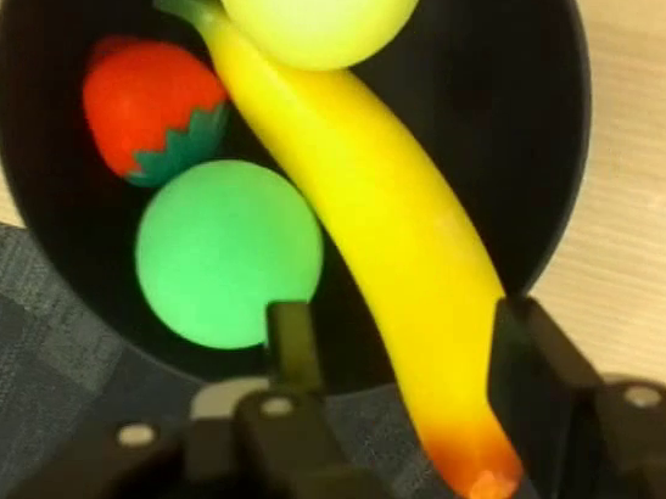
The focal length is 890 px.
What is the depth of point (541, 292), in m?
0.320
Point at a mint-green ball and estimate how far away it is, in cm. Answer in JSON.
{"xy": [227, 250], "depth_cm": 27.3}
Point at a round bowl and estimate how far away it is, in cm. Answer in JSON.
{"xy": [510, 127], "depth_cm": 27.8}
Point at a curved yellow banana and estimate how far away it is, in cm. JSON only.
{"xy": [393, 198], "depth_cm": 24.9}
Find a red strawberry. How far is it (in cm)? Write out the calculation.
Pixel: (143, 96)
Edges: (155, 40), (155, 185)
Span in the image = 185 - 40 = 145 px
Physical span ≈ 4.8 cm
Depth = focal length · physical span / span in the image = 890 · 4.8 / 145 = 29.5 cm
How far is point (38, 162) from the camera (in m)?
0.296
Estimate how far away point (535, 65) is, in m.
0.263
